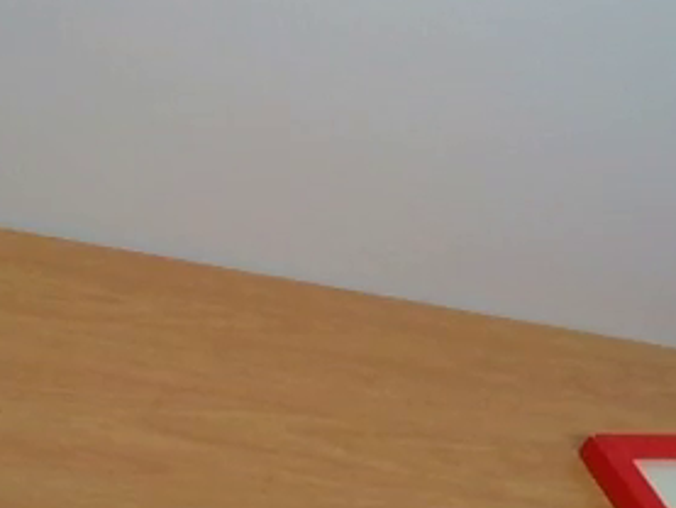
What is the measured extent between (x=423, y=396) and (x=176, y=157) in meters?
0.247

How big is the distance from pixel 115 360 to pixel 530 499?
290 mm

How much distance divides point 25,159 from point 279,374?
0.775 feet

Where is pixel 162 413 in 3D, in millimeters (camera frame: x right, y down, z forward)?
(-111, 101, 587)

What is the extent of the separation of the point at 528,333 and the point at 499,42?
256 millimetres

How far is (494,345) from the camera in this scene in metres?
0.786

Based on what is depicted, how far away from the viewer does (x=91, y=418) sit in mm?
563

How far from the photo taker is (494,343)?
790 millimetres

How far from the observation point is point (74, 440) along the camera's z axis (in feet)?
1.780

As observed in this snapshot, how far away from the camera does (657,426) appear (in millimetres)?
769

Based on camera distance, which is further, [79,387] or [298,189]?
[298,189]

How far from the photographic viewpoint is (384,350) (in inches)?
28.77

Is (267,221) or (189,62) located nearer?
(189,62)

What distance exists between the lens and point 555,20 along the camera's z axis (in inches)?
26.75

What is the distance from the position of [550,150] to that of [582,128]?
0.085ft

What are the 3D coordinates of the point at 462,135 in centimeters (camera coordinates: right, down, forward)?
(8.7, -8.3, 72.0)

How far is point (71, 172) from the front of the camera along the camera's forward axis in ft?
2.234

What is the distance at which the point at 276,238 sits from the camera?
74.5 cm

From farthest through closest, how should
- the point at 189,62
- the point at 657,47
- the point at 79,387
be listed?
the point at 657,47
the point at 189,62
the point at 79,387

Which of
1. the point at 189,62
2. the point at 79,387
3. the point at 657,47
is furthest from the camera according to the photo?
the point at 657,47

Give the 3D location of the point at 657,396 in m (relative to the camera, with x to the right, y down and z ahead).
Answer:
(0.256, 0.118, 0.804)

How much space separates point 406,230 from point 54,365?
30.1cm
